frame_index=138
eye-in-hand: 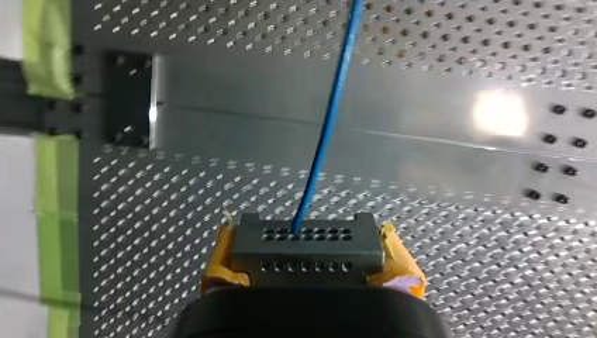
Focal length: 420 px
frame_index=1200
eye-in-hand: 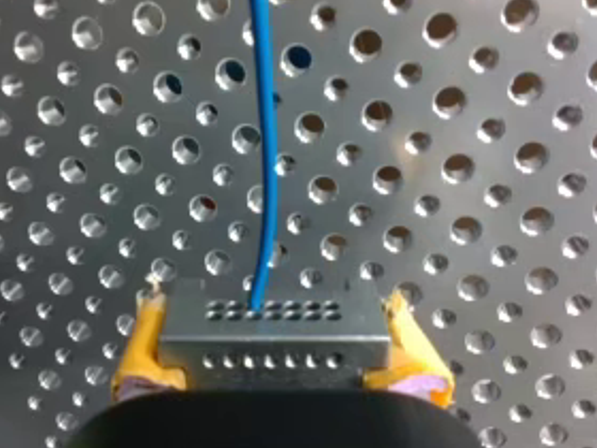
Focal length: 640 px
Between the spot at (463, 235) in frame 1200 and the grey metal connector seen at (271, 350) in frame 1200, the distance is 4.5 in.
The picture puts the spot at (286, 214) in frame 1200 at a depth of 8.0 in.
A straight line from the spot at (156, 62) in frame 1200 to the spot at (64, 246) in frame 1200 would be 2.9 in long.
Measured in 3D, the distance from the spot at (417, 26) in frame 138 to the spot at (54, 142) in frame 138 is 16.1 in.
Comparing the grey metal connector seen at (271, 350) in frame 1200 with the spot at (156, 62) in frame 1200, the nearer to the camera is the grey metal connector seen at (271, 350) in frame 1200.
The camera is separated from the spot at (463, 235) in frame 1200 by 8.0 in.
